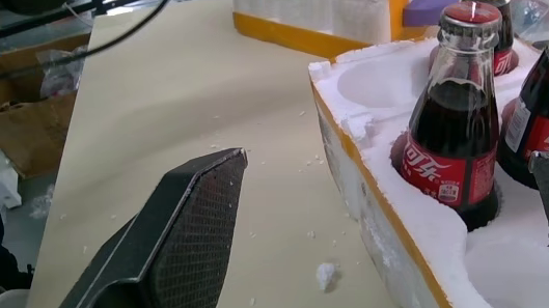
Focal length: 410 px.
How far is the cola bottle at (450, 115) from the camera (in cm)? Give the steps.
Physical span ≈ 4.3 cm
Edges: (412, 115), (497, 116)
Span in the image = √((497 − 412)² + (116 − 115)²) = 85 px
Distance from the camera = focal length × physical span ÷ span in the image = 410 × 4.3 ÷ 85 = 20.7 cm
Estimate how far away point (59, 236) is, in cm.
34.6
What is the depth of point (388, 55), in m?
0.337
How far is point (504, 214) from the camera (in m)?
0.229
